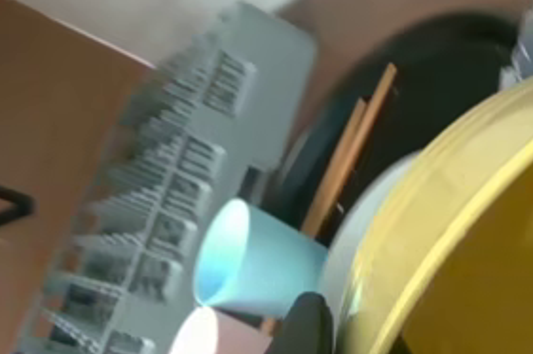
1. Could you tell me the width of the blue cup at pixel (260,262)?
Roughly 6.6 cm.
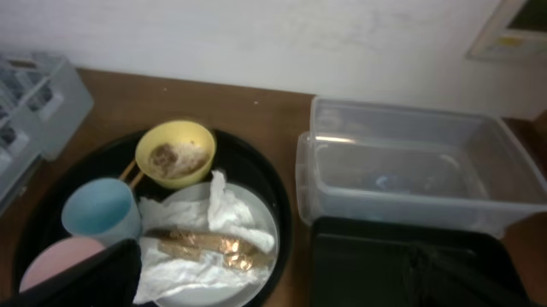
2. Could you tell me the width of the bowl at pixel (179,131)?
Roughly 11.7 cm.
